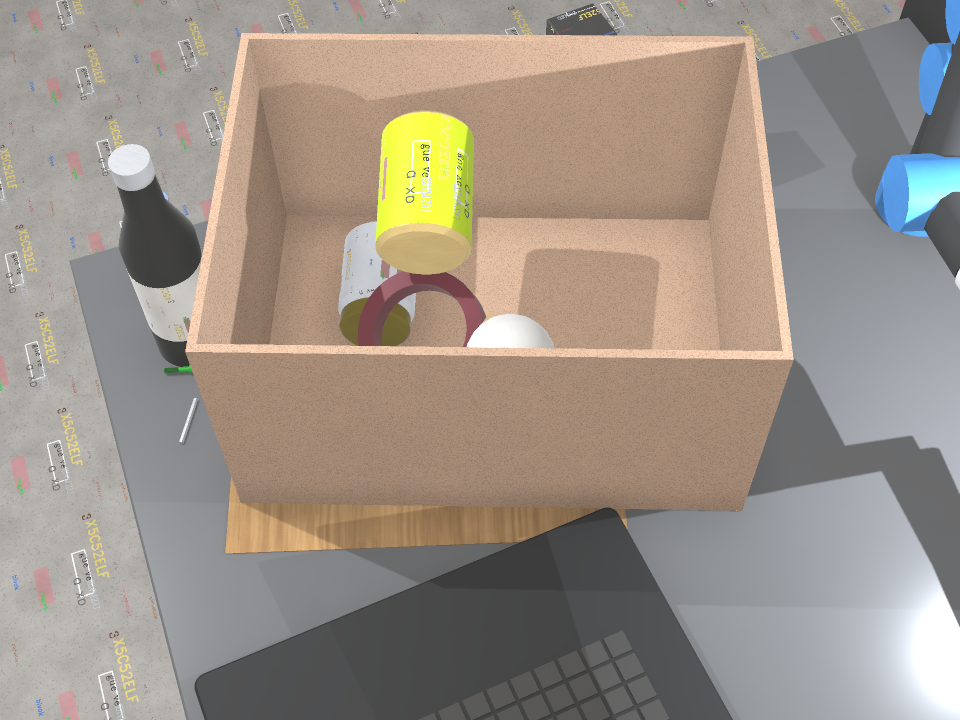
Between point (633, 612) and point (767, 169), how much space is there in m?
0.342

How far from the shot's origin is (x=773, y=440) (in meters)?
1.078

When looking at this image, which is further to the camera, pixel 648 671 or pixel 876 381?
pixel 876 381

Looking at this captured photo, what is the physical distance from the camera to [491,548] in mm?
1029

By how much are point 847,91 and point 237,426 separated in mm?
708

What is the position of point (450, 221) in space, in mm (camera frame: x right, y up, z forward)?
(-22, 104, 988)

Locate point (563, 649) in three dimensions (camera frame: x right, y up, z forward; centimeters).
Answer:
(6.2, -21.4, 96.9)

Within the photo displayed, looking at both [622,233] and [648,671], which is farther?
[622,233]

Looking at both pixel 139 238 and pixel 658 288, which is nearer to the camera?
pixel 139 238

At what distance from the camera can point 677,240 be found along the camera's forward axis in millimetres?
1187

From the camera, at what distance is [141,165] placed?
37.18 inches

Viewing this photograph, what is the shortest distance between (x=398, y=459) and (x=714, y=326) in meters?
0.321

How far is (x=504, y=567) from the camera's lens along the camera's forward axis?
1.006 m

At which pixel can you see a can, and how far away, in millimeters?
(425, 193), 990 millimeters

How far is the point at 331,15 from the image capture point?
8.154 feet

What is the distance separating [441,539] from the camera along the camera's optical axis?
3.387 feet

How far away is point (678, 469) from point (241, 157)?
40.9 cm

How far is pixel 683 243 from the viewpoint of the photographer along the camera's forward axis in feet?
3.889
